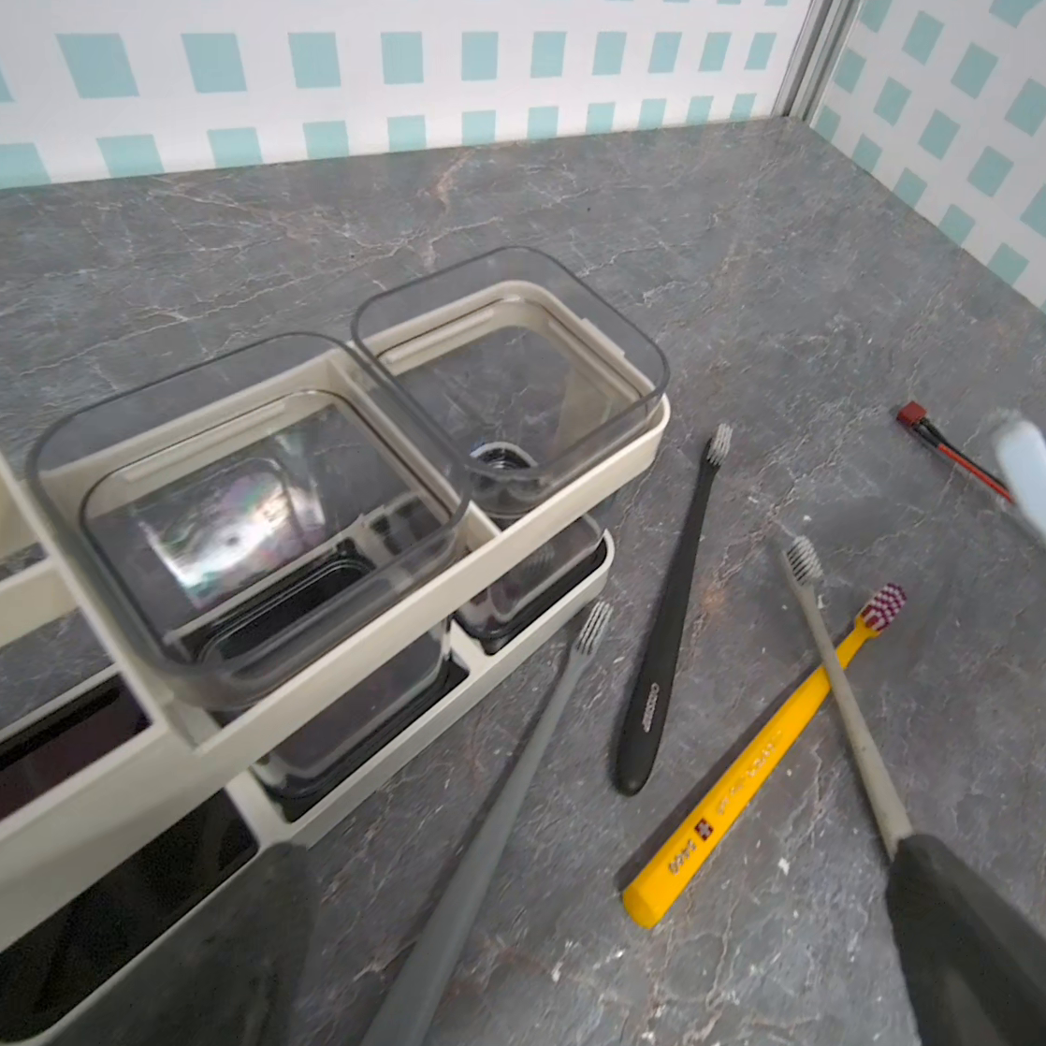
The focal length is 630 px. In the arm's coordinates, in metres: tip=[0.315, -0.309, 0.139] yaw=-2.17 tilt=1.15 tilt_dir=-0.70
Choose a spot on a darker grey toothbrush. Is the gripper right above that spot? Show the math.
Darker grey toothbrush: at (643, 720)
Going straight down, the gripper lands at: (517, 966)
Offset right in the image ~ 0.042 m
Offset up in the image ~ 0.073 m
Image right, in the arm's axes = (cos(yaw), sin(yaw)) = (cos(-2.17), sin(-2.17)) = (-0.564, -0.826)
Image up, in the arm's axes = (-sin(yaw), cos(yaw)) = (0.826, -0.564)
Move = offset right * image right + offset up * image up = 0.042 * (-0.564, -0.826) + 0.073 * (0.826, -0.564) = (0.037, -0.076) m
Target = tip + move = (0.315, -0.309) + (0.037, -0.076) = (0.352, -0.385) m
Distance to move = sqrt(0.037**2 + (-0.076)**2) = 0.085 m
Lined up (within 0.02 m)? 0.085 >= 0.02, so no
